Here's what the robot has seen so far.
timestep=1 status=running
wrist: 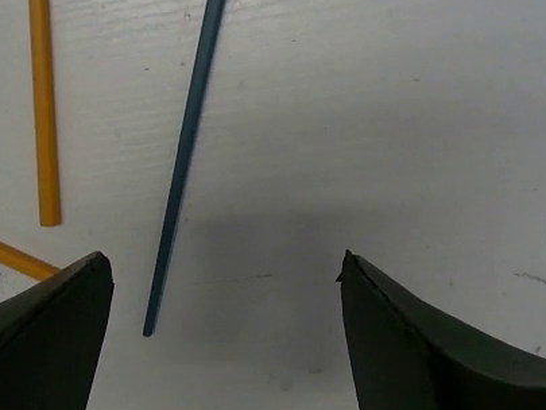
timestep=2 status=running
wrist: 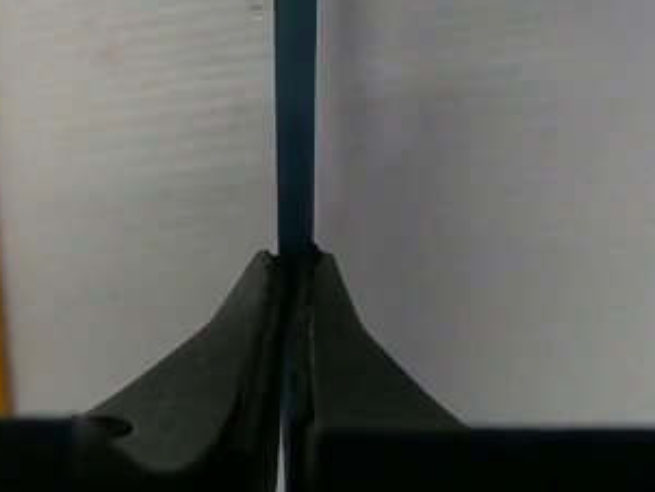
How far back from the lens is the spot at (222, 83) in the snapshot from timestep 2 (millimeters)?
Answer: 170
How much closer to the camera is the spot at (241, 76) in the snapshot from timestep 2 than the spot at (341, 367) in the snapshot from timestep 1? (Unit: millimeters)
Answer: 72
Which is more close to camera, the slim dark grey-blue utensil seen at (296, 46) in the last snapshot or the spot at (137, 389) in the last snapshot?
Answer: spot at (137, 389) in the last snapshot
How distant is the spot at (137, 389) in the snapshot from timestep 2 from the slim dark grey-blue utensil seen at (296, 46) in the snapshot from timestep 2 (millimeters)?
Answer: 81
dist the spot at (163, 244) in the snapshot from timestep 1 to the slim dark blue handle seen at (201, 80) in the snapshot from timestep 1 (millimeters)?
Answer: 70
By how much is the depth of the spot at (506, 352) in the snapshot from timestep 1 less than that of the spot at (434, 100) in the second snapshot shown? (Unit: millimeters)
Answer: 86
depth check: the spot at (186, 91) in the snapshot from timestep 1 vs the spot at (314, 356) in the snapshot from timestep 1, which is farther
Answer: spot at (314, 356) in the snapshot from timestep 1
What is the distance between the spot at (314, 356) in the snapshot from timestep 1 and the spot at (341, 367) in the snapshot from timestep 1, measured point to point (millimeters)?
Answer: 14
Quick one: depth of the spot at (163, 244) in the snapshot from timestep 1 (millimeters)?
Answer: 220
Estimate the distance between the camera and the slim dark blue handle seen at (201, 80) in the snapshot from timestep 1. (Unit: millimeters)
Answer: 201
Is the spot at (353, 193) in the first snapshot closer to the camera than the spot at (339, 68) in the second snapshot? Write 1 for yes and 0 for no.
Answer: 0
